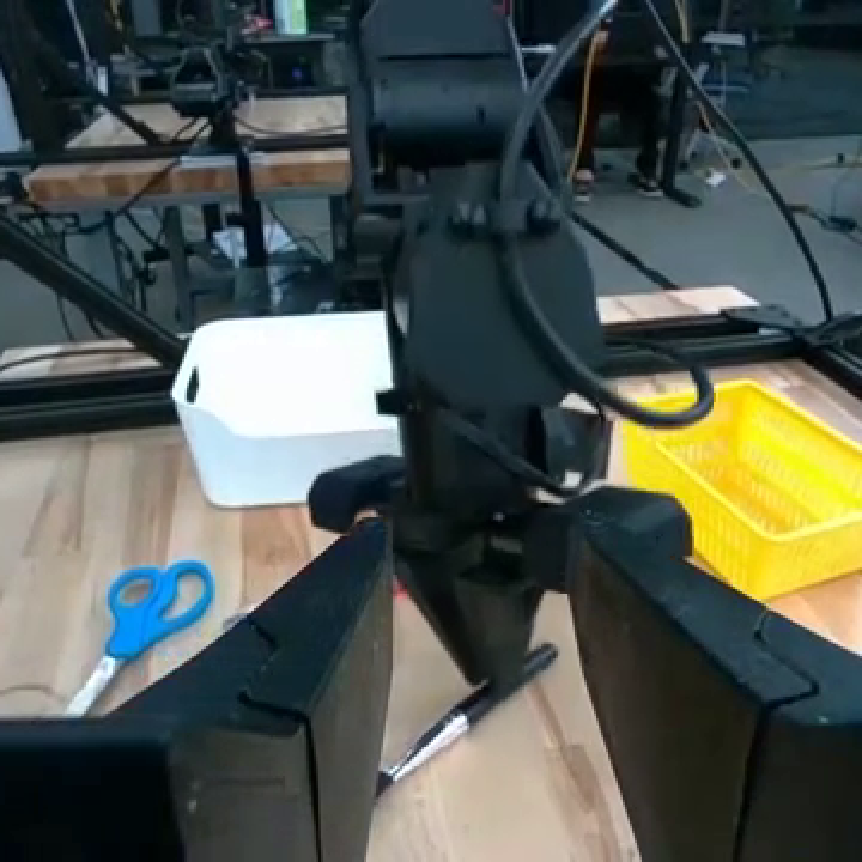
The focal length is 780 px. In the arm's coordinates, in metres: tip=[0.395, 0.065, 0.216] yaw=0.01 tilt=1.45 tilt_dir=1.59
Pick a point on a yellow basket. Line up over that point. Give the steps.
Yellow basket: at (796, 501)
Spot straight below the gripper: below the picture
Gap right in the picture ≈ 0.208 m
Gap up in the picture ≈ 0.325 m
Picture right, in the arm's axes = (cos(yaw), sin(yaw)) = (cos(0.01), sin(0.01)) = (1.000, 0.010)
Picture up, in the arm's axes = (-sin(yaw), cos(yaw)) = (-0.010, 1.000)
Move = gap right · picture right + gap up · picture up = 0.208 · (1.000, 0.010) + 0.325 · (-0.010, 1.000) = (0.205, 0.327) m
Target = tip + move = (0.395, 0.065) + (0.205, 0.327) = (0.600, 0.392) m
Length of the move = √(0.205² + 0.327²) = 0.386 m
Already lined up (within 0.02 m)? 0.386 ≥ 0.02, so no
